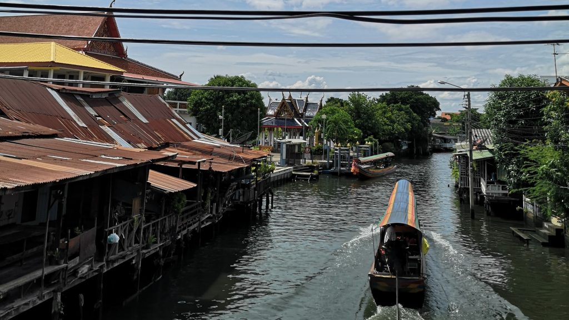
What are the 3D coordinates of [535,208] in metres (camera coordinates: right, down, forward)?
(14.87, 2.88, 26.73)

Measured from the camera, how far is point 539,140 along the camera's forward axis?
26.2 m

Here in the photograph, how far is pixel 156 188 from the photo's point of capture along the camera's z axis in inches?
581

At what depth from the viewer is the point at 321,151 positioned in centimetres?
6147

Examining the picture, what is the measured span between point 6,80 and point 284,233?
15.0 metres

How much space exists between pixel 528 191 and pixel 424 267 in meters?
12.9

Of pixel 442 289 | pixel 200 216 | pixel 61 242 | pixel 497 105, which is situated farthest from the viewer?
pixel 497 105

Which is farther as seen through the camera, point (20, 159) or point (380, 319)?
point (380, 319)

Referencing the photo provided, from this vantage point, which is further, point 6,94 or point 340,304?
point 6,94

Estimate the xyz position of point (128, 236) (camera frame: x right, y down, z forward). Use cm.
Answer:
(-465, 227, 1345)

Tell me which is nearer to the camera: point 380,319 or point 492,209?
point 380,319

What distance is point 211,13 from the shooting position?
616cm

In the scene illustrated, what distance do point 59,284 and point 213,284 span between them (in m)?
6.83

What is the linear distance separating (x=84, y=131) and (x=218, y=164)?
595cm

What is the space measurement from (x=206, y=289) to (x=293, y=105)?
53514 mm

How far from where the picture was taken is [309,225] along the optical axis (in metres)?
26.8

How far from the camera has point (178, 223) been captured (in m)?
17.2

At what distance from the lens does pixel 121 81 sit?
120 feet

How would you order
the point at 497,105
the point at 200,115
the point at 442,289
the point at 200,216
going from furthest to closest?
the point at 200,115 > the point at 497,105 > the point at 200,216 > the point at 442,289

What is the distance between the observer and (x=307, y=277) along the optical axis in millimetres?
17766

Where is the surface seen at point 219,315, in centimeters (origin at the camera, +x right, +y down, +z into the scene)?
(-200, 476, 1385)

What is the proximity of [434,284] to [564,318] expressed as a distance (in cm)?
432

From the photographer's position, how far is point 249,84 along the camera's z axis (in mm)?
59344
